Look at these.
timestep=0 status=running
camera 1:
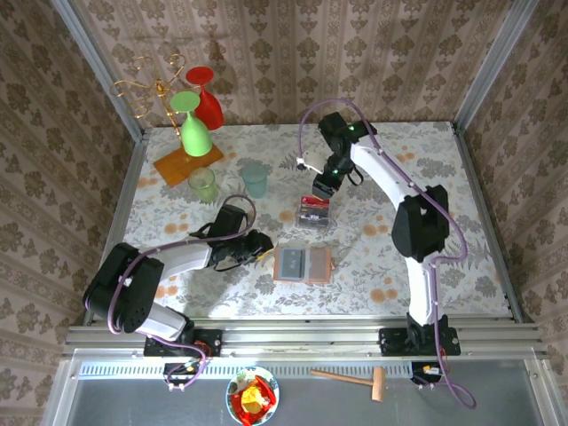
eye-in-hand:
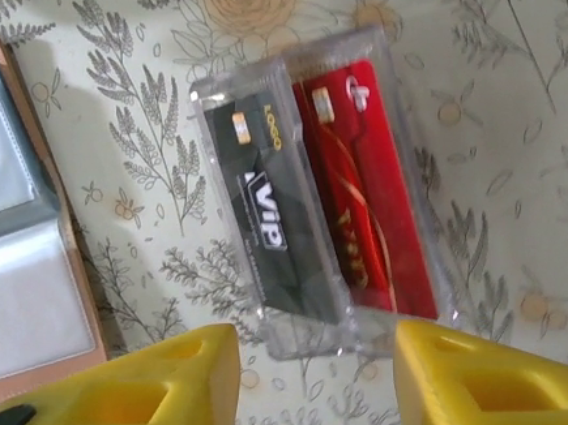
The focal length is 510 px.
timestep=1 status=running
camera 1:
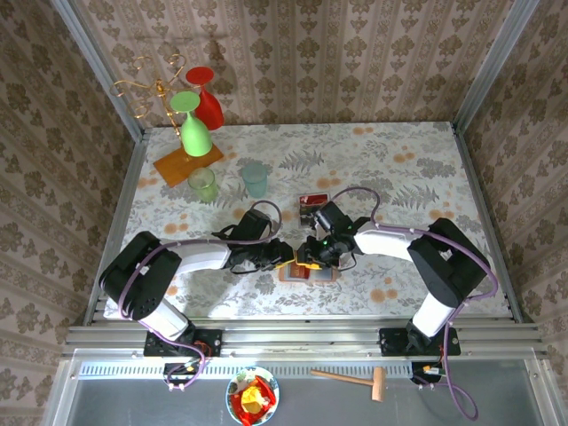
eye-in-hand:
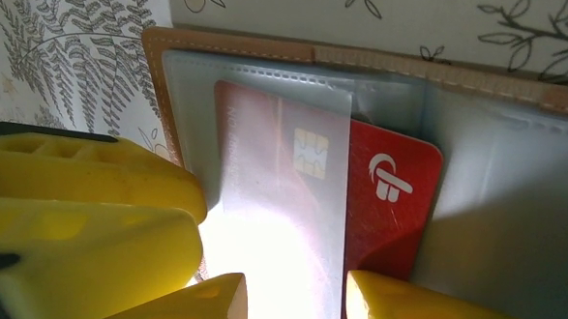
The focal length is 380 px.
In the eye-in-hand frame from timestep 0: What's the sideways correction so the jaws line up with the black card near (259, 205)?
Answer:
Left: 20 mm
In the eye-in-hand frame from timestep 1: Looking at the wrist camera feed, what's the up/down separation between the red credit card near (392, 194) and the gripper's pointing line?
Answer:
Up: 27 mm
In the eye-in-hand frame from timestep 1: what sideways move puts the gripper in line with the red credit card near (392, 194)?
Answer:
Right: 20 mm
